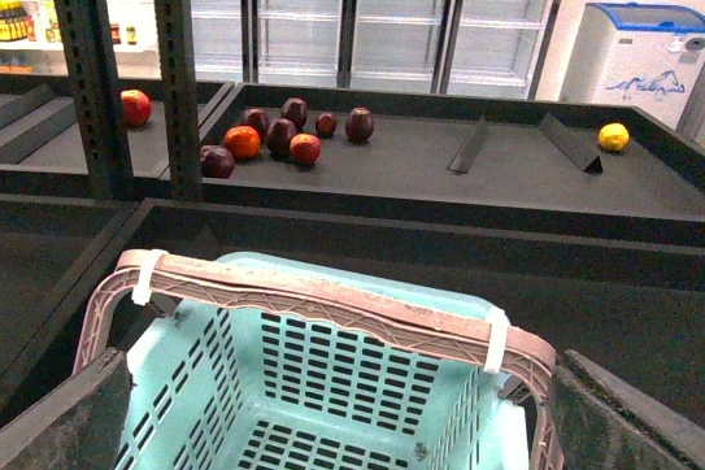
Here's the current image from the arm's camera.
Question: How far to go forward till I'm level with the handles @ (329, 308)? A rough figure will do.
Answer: About 0.16 m.

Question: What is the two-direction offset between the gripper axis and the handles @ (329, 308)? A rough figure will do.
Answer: Right by 0.01 m and down by 0.10 m.

